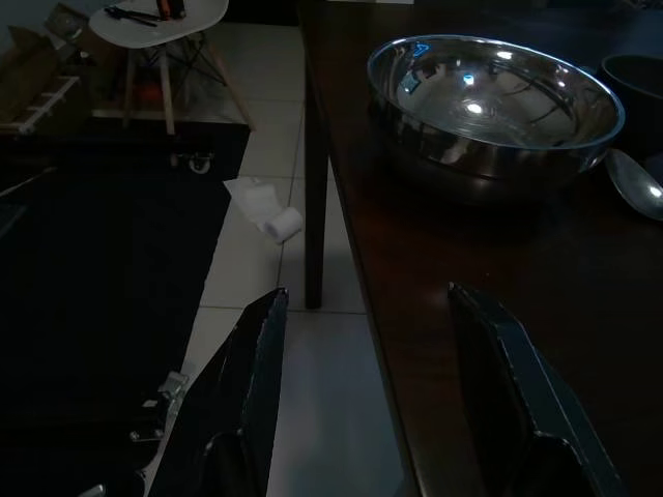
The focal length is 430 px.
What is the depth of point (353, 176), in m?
0.319
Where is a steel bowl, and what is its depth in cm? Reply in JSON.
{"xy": [489, 121], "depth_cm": 33.4}
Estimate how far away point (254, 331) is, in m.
0.085
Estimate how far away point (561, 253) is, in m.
0.273
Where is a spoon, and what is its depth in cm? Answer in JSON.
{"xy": [638, 188], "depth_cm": 30.6}
